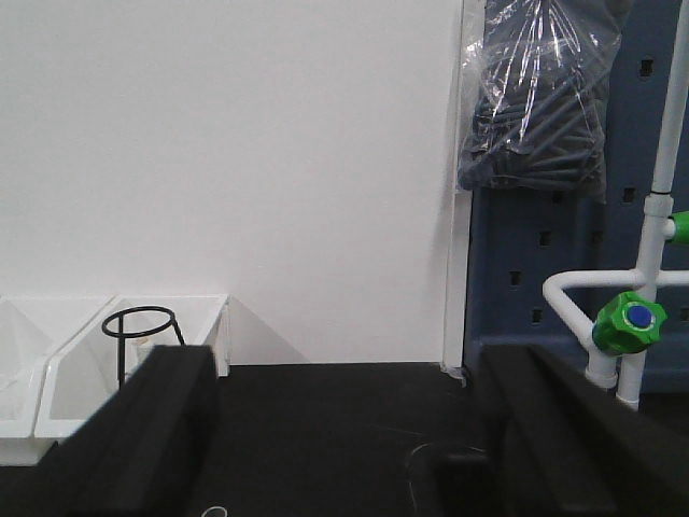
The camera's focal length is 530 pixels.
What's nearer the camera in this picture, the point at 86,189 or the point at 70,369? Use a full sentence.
Looking at the point at 86,189 and the point at 70,369, the camera sits closer to the point at 70,369.
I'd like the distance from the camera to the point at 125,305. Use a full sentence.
The point at 125,305 appears at a camera distance of 29.1 inches.
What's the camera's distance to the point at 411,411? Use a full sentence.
The point at 411,411 appears at a camera distance of 26.5 inches.
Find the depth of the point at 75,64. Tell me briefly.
The point at 75,64 is at a depth of 26.4 inches.
